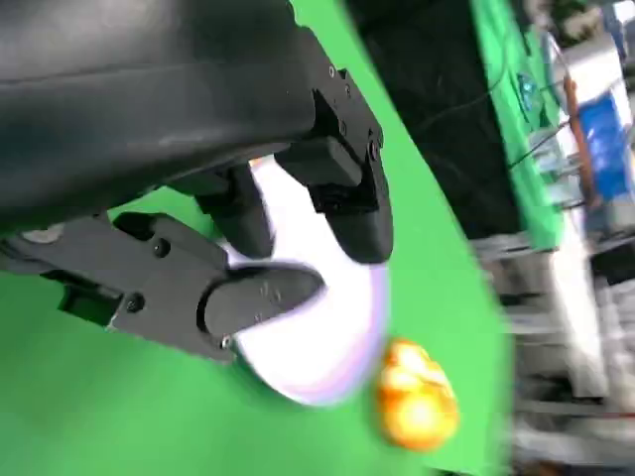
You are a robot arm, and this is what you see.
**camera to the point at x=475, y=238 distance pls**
approx. 1.048m

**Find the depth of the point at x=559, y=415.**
approx. 2.436m

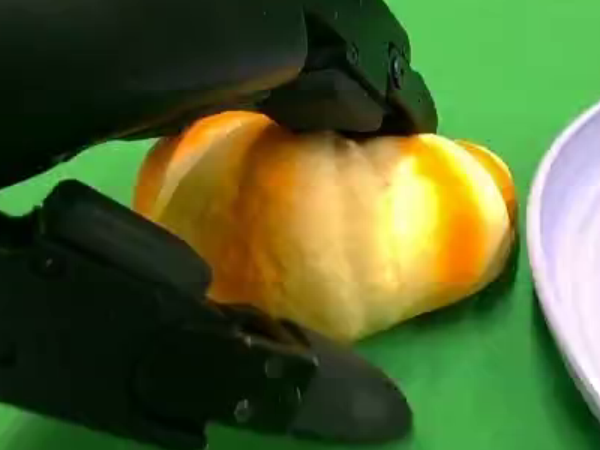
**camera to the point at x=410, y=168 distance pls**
approx. 0.140m

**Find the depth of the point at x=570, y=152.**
approx. 0.169m

